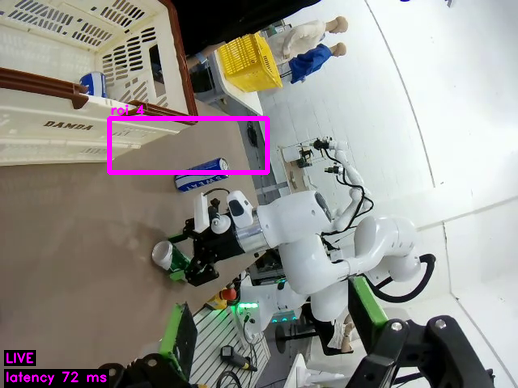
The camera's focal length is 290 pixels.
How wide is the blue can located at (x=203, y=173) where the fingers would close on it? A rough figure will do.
Roughly 50 millimetres.
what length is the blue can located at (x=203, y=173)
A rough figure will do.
Roughly 138 millimetres.
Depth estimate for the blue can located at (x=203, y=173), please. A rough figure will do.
Roughly 694 millimetres.
